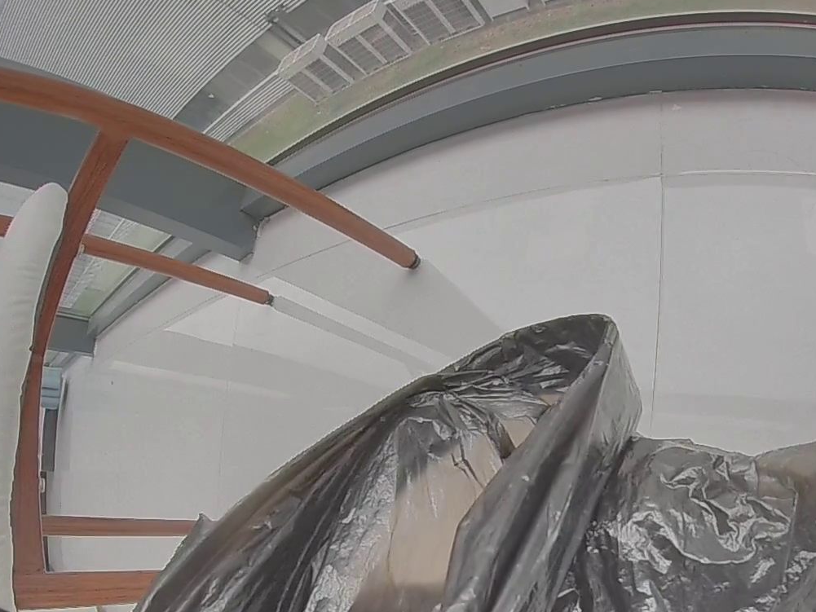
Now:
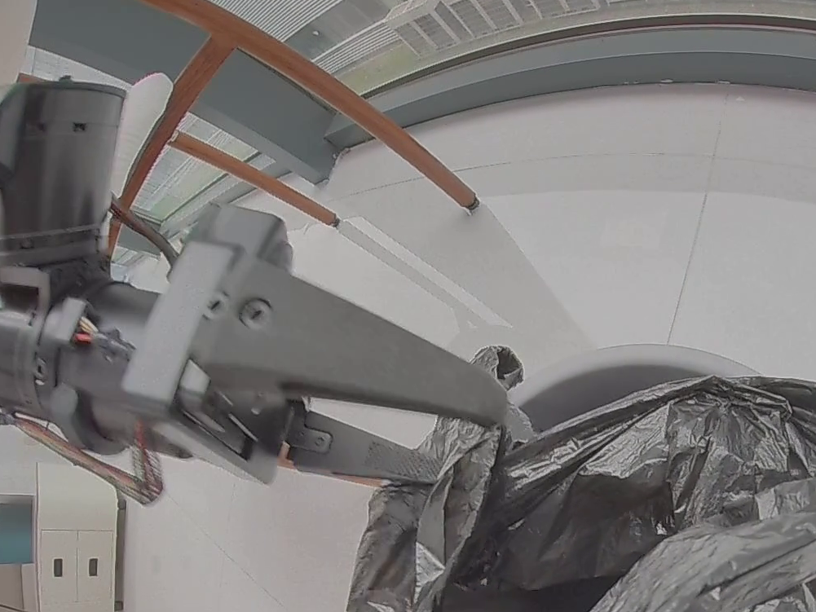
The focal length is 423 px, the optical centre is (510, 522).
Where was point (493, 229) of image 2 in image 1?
[441, 284]
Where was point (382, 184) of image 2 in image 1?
[312, 252]
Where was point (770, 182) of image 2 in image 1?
[724, 192]
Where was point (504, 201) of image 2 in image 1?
[441, 255]
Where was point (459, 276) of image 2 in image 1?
[413, 341]
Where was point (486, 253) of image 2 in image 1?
[437, 313]
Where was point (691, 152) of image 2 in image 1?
[635, 171]
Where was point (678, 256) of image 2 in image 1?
[644, 288]
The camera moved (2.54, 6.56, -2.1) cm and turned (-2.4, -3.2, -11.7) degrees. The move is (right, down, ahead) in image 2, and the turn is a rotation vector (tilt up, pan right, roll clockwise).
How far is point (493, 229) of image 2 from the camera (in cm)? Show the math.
In image 1: (441, 284)
Lens distortion: too large to triangulate
Depth by eye: about 50.6 cm
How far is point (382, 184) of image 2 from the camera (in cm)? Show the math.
In image 1: (312, 252)
Lens distortion: too large to triangulate
Depth by eye: about 62.2 cm
